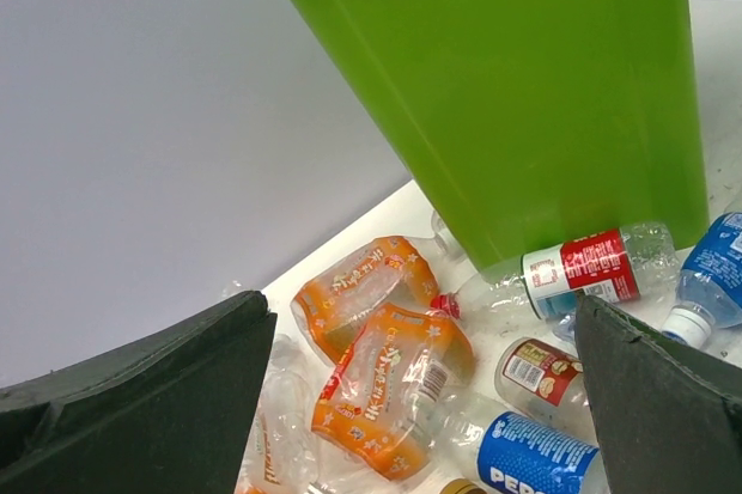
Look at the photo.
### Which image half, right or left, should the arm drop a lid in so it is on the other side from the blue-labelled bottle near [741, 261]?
left

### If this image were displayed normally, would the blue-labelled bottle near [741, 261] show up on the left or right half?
right

